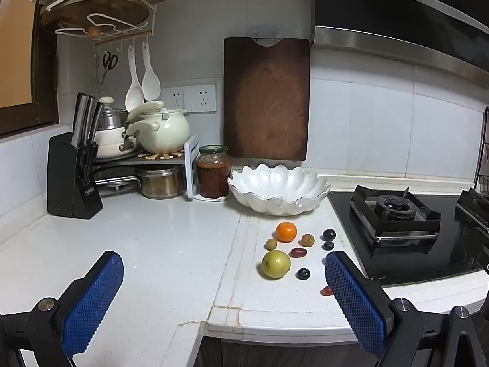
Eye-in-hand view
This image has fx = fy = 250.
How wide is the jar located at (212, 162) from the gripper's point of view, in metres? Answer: About 0.096 metres.
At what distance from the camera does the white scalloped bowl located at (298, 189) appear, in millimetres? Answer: It's roughly 739 millimetres from the lens.
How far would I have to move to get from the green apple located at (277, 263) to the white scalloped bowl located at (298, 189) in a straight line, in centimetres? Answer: roughly 40.1 centimetres
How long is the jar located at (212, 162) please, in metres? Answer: I'd say 0.153 metres.
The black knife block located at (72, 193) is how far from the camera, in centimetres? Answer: That's 56.3 centimetres.
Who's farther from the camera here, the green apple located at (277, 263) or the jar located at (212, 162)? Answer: It's the jar.
